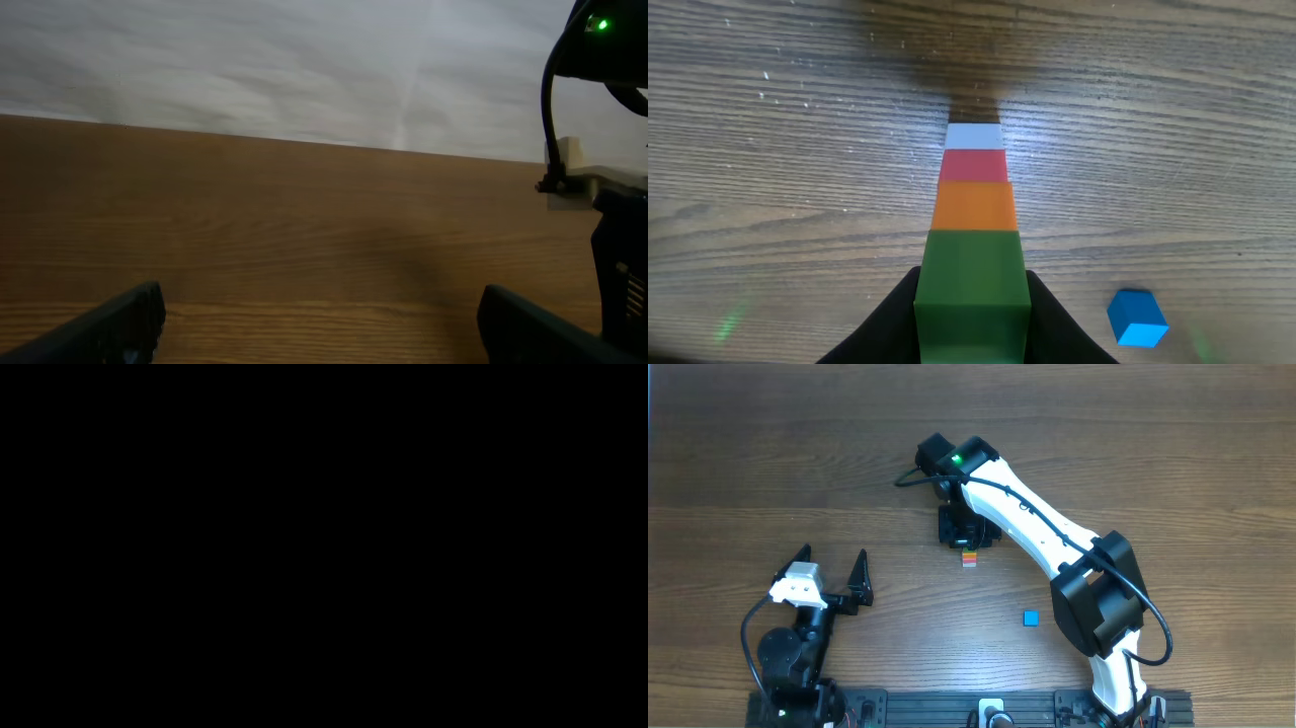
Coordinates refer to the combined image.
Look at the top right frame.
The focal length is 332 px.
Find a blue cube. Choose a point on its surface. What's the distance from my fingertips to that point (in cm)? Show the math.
Where the fingertips would meet: at (973, 283), depth: about 9.8 cm
Blue cube: at (1137, 318), depth: about 21.7 cm
Ahead = object depth - fingertip depth = 21.7 - 9.8 = 11.9 cm
Right of the fingertips: about 10.9 cm
Down from the fingertips: about 5.9 cm
Distance = sqrt(ahead^2 + right^2 + down^2) = sqrt(11.9^2 + 10.9^2 + 5.9^2) = 17.2 cm
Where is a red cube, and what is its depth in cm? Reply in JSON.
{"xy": [974, 165], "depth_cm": 12.6}
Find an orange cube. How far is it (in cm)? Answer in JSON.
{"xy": [972, 205], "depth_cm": 10.6}
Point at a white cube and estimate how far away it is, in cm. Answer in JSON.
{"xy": [974, 135], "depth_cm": 14.8}
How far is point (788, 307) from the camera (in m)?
0.253
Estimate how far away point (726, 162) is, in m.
0.177
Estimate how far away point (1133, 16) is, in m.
0.133
